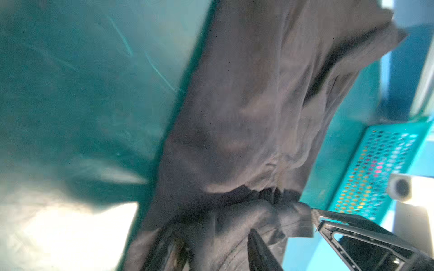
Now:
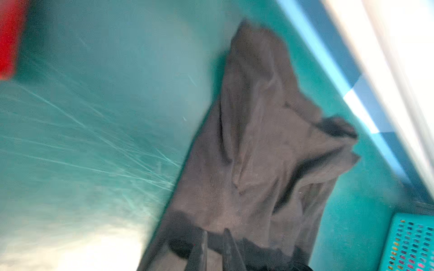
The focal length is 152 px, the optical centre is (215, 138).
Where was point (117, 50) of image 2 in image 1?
out of view
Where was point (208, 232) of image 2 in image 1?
[241, 117]
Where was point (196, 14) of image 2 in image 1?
out of view
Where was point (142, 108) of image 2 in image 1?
out of view
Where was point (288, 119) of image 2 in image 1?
out of view
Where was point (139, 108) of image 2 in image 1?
out of view
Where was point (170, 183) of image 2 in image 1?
[187, 40]
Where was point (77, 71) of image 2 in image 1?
out of view
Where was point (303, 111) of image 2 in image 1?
out of view
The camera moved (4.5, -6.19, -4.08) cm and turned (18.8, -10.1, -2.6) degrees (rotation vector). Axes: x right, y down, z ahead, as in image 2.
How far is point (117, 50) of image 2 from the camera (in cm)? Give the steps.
In image 1: out of view, so can't triangulate
Depth ≈ 12.0 cm
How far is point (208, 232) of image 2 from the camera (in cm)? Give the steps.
In image 1: (241, 117)
Lens distortion: small, but non-square pixels can throw off triangulation
Depth ≈ 14.6 cm
